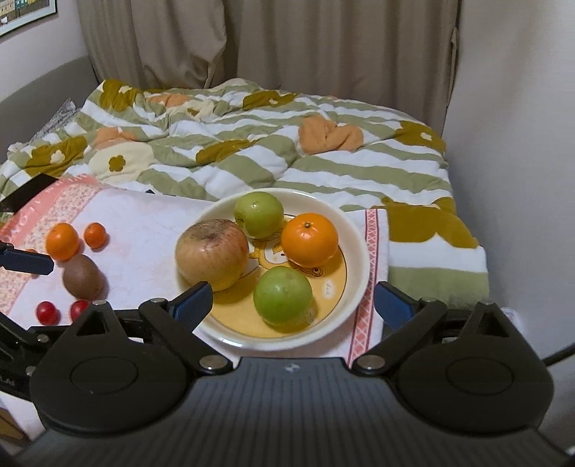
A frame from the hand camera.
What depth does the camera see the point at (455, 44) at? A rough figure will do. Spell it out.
seventy-nine centimetres
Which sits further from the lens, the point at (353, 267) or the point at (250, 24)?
the point at (250, 24)
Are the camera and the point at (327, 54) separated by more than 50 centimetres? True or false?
true
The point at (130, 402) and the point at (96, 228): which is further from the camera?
the point at (96, 228)
